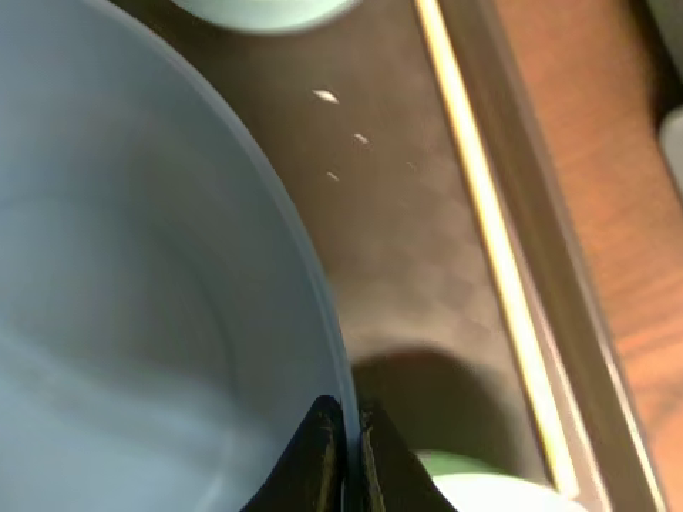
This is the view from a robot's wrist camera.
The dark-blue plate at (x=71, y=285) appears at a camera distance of 0.139 m.
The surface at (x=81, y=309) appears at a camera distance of 0.139 m.
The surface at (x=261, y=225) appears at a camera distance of 0.116 m.
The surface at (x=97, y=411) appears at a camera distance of 0.137 m.
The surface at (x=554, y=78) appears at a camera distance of 0.177 m.
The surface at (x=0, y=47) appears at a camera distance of 0.112 m.
